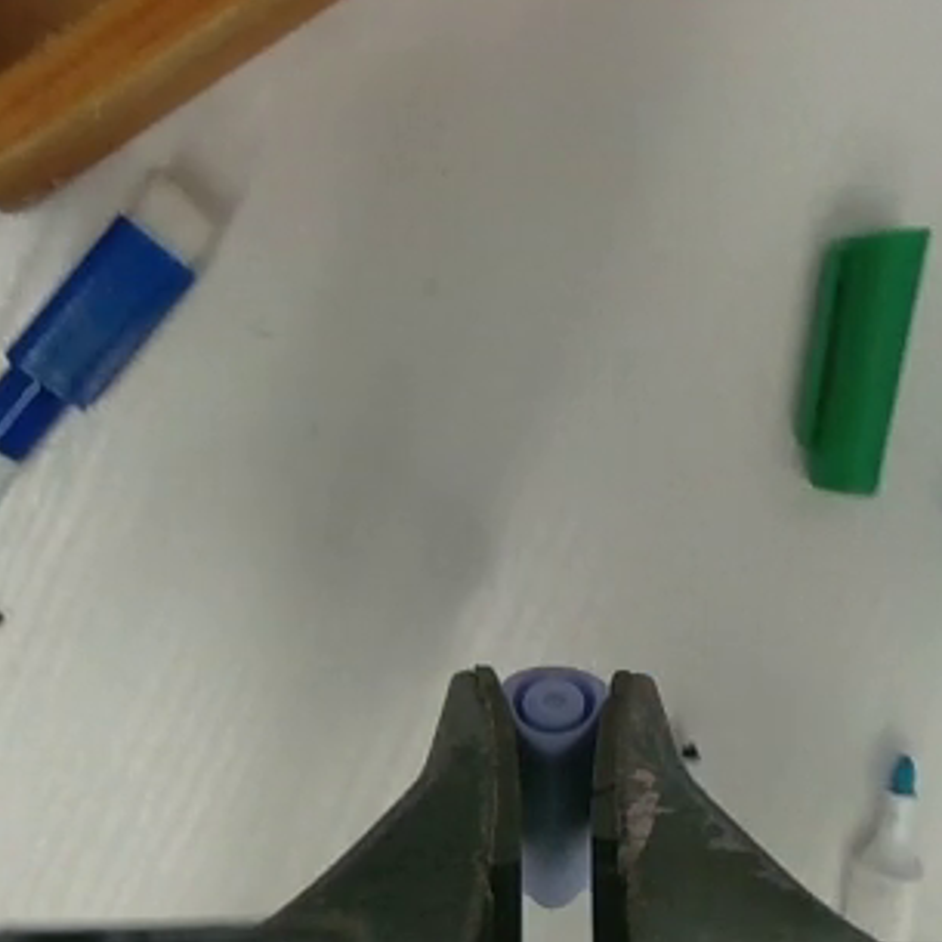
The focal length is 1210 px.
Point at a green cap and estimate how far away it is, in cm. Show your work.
Position in the image: (869, 276)
Opposite edges: (831, 488), (879, 233)
Size in pixels = sqrt((879 - 831)^2 + (488 - 233)^2) = 259 px
Real size: about 3.9 cm
Depth = focal length * real size / size in pixels = 1210 * 3.9 / 259 = 18.2 cm
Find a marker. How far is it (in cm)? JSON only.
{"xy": [143, 260], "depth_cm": 14.9}
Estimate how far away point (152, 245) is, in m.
0.15
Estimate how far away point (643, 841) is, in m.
0.09
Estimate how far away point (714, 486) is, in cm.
19.0
